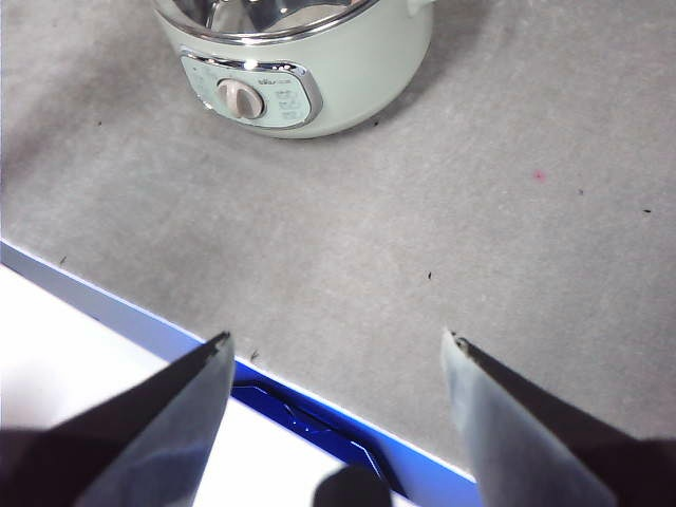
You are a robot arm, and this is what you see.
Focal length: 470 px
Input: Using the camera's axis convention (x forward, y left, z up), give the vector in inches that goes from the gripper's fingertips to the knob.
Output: (10.1, 3.4, 6.0)
